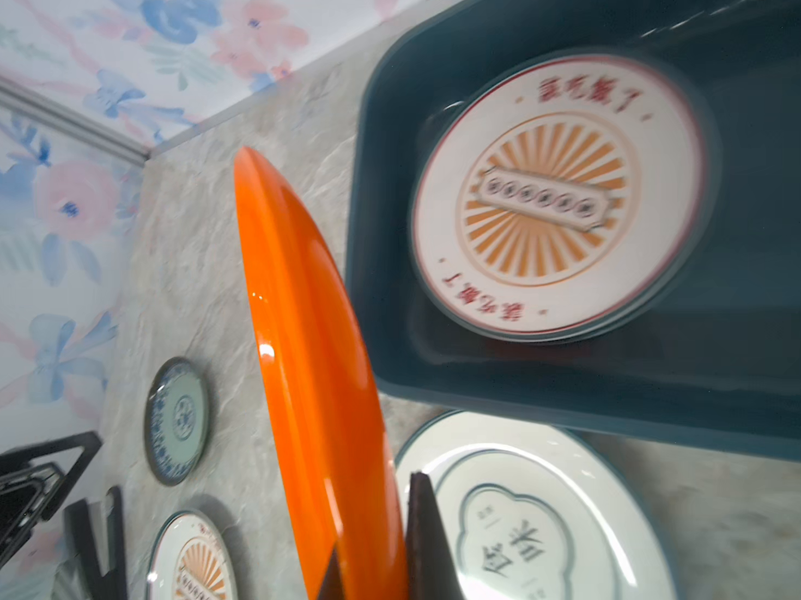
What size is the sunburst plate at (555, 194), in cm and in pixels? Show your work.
Physical size ≈ 17.7 cm
Opposite edges: (560, 56), (560, 340)
Size in the image = 340 - 56 = 284 px
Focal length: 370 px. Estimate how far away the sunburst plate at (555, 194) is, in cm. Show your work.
Distance = focal length * physical size / size in the image = 370 * 17.7 / 284 = 23.1 cm
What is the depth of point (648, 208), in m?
0.204
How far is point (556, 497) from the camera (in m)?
0.229
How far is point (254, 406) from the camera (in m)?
0.416
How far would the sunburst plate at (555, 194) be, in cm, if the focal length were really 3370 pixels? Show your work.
Distance = focal length * physical size / size in the image = 3370 * 17.7 / 284 = 210.0 cm
